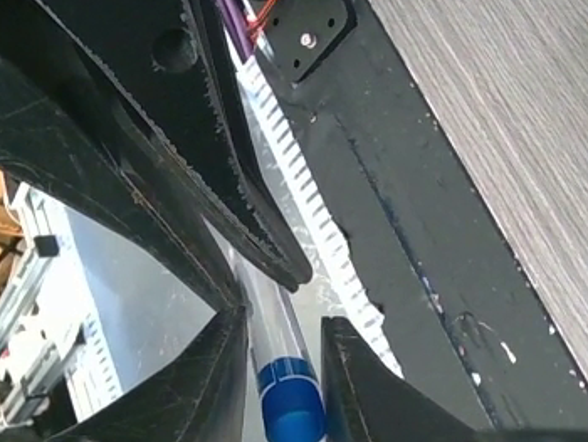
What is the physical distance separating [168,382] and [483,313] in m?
0.308

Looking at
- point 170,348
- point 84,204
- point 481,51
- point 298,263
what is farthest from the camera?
point 170,348

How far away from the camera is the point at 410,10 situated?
1.337 ft

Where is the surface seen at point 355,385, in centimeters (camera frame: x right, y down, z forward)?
(0.9, 2.4, 9.6)

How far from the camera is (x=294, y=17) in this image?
474 millimetres

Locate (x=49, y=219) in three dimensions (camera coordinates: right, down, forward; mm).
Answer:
(-296, -2, 794)

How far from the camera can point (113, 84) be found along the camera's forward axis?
0.117m

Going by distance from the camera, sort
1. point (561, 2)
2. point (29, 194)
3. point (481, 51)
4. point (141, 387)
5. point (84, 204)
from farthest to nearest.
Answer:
point (29, 194) > point (481, 51) > point (561, 2) > point (84, 204) > point (141, 387)

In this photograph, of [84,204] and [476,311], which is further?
[476,311]

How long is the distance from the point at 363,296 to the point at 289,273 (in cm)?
28.5

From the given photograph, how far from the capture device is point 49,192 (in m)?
0.122

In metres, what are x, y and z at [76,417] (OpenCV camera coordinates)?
(-0.267, 0.242, 0.797)

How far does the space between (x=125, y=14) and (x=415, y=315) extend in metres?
0.338

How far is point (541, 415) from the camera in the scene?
35.0 cm

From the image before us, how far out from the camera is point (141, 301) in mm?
651

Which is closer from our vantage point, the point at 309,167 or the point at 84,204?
the point at 84,204

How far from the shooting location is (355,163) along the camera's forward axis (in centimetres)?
44.3

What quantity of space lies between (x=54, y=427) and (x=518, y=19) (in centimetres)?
76.5

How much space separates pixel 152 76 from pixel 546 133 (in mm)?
282

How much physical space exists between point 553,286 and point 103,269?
0.499 metres

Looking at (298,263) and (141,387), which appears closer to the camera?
(141,387)

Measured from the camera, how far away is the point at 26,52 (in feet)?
0.330

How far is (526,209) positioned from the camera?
1.164ft
